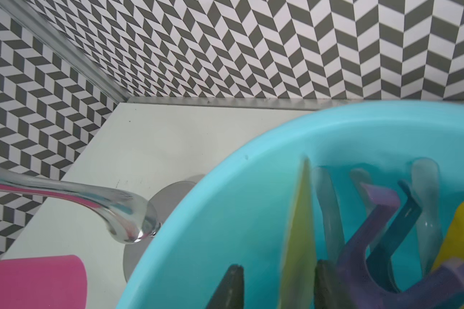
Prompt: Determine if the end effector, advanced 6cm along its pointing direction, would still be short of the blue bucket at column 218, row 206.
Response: Nope

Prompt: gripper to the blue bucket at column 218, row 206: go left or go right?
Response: left

